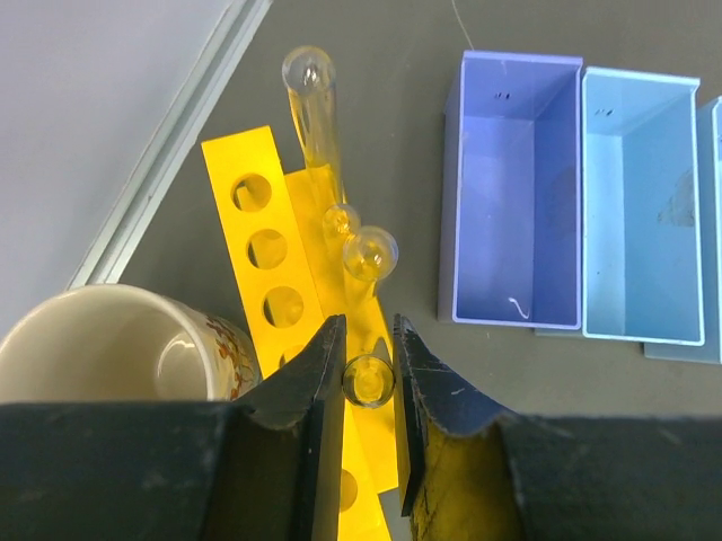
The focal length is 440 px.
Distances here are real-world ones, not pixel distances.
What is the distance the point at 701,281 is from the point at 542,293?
91 millimetres

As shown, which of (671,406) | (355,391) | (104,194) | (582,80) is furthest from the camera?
(104,194)

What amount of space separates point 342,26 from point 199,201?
182mm

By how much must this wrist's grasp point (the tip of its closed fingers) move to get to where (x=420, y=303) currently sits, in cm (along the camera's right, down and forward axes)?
(3.8, 0.5, 17.4)

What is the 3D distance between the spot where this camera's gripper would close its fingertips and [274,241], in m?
0.107

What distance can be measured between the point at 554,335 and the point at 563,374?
1.16 inches

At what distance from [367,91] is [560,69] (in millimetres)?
142

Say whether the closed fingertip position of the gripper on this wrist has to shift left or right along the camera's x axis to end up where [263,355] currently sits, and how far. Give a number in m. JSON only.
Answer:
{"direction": "left", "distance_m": 0.053}

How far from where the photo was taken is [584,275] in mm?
258

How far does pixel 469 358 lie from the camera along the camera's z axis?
0.319m

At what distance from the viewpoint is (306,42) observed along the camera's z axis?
13.82 inches

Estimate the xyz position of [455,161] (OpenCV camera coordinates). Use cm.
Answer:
(5.7, -7.0, 28.3)

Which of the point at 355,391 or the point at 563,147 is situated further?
the point at 563,147

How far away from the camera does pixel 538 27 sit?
36.0 cm

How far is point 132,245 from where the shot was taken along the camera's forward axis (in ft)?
1.074

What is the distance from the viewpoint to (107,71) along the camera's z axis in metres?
0.300

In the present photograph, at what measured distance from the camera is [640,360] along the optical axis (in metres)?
0.324

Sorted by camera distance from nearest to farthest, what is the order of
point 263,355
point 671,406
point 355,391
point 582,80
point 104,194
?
point 355,391, point 263,355, point 582,80, point 671,406, point 104,194

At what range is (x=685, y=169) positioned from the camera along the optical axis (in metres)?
0.277

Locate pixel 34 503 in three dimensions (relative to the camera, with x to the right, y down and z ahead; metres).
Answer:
(-0.023, 0.016, 0.030)

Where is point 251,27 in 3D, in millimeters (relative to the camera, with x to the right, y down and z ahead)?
(-95, -201, 359)

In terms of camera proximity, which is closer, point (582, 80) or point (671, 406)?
point (582, 80)

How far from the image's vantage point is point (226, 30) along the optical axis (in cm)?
37.9

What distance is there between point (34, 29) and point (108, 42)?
2.14 inches

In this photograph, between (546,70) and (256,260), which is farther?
(546,70)

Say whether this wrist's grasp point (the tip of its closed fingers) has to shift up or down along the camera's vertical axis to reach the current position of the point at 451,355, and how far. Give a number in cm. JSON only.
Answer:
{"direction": "down", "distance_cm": 4.2}

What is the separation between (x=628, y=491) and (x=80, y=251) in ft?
1.352
